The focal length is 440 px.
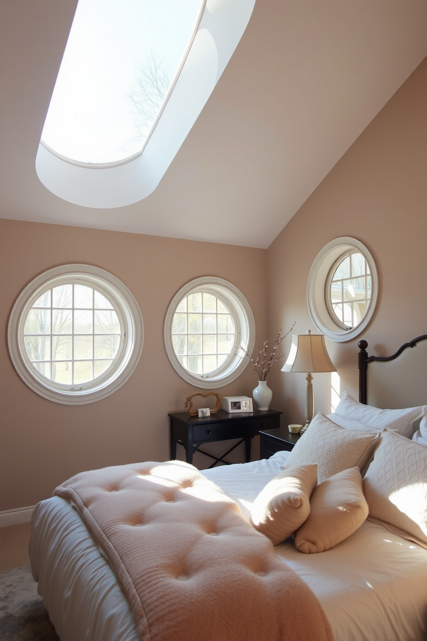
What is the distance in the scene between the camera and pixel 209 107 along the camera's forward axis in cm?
291

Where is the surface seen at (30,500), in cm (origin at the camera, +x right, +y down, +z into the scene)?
(-137, 135, 334)

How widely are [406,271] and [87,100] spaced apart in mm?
2477

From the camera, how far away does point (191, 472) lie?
229 cm

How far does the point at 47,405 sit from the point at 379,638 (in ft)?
8.92

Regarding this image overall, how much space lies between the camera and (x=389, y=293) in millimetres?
3027

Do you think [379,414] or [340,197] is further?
[340,197]

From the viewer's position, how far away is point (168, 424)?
3.87 metres

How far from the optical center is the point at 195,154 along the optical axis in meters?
3.23

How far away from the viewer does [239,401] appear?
3936 mm

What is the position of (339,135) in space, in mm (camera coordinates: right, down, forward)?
(942, -1387, 3322)

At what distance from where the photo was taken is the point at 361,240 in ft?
10.7

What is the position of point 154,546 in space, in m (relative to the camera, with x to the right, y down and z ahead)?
(-0.20, 0.77, 1.52)

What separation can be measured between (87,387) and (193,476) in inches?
68.9

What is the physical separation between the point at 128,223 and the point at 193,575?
2.86 m

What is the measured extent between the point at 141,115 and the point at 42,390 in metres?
2.18

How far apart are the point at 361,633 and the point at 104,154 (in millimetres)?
3335

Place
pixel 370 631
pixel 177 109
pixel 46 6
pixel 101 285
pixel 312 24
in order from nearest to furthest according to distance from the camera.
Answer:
pixel 370 631 → pixel 46 6 → pixel 312 24 → pixel 177 109 → pixel 101 285

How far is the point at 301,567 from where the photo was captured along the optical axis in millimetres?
1561

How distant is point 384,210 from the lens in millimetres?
3094

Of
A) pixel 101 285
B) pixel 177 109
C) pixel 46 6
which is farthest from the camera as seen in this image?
pixel 101 285

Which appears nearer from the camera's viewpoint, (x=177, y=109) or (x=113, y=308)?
(x=177, y=109)

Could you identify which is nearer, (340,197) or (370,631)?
(370,631)
